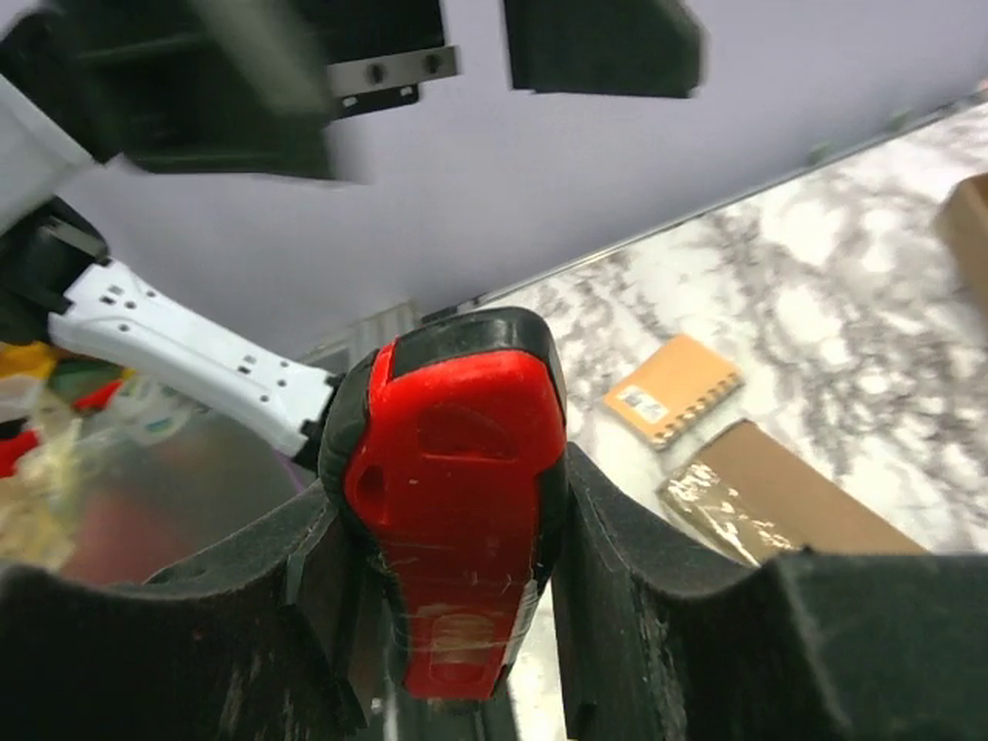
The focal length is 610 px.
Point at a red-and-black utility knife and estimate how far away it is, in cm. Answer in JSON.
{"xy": [443, 451], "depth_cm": 8.6}
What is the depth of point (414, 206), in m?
0.70
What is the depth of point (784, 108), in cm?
69.9
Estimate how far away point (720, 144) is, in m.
0.72
